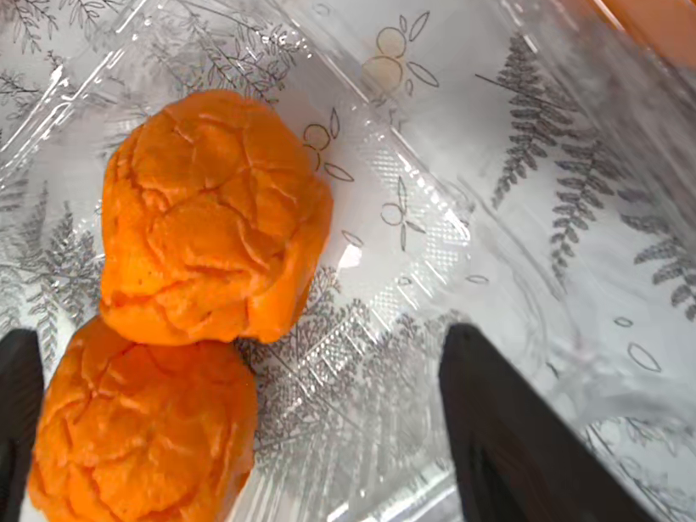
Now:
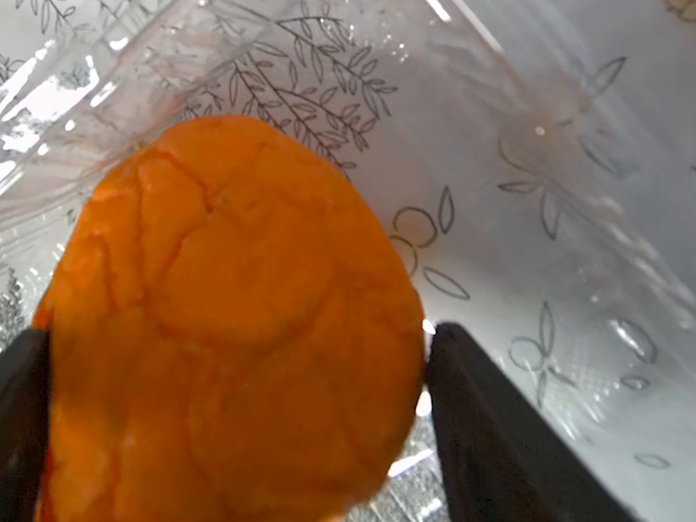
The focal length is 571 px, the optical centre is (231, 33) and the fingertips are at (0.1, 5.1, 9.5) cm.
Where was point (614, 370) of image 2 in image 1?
[445, 218]
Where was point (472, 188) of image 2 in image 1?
[348, 106]
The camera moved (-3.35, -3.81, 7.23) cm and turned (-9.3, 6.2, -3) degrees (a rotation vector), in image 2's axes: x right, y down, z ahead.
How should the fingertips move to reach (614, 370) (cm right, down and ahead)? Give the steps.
In image 1: (445, 218)
Lens distortion: small
Without the rotation = (445, 218) rotated by (9.3, -6.2, 3) degrees = (363, 124)
Disparity in x = 363 - 614 = -251 px
Pixels from centre = 363 - 231 = 132 px
Depth = (focal length · move right - pixels from centre · move ahead) / disparity = (571 · (-3.35) - 132 · 7.23) / (-251) = (-1912.85 - 954.36) / (-251) = -2867.21 / (-251) = 11.4 cm
Right of the camera ≈ 7.6 cm
Down from the camera ≈ 6.3 cm
From the fingertips = (right, down, depth) - fingertips = (7.6, 6.3, 11.4) - (0.1, 5.1, 9.5) = (7.5, 1.2, 1.9) cm
Between the fingers? no
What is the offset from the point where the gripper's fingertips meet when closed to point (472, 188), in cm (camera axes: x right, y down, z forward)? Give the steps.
In image 1: (348, 106)
Lens distortion: small
Without the rotation = (348, 106) rotated by (9.3, -6.2, 3) degrees = (283, 17)
Disparity in x = 283 - 472 = -189 px
Pixels from centre = 283 - 231 = 52 px
Depth = (focal length · move right - pixels from centre · move ahead) / disparity = (571 · (-3.35) - 52 · 7.23) / (-189) = (-1912.85 - 375.96) / (-189) = -2288.81 / (-189) = 12.1 cm
Right of the camera ≈ 5.1 cm
Down from the camera ≈ 3.1 cm
From the fingertips = (right, down, depth) - fingertips = (5.1, 3.1, 12.1) - (0.1, 5.1, 9.5) = (5.0, -2.0, 2.6) cm
Between the fingers? no
